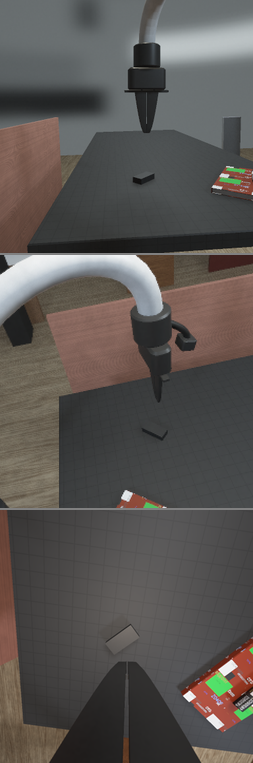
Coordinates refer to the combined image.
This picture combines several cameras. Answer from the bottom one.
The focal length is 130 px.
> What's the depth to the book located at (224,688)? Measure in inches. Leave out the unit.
10.9
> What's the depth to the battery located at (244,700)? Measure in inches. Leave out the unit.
10.4
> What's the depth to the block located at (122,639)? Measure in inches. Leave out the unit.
10.0
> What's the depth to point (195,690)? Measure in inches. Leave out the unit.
11.0
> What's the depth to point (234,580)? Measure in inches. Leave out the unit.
9.3
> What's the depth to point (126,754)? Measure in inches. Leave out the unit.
51.0
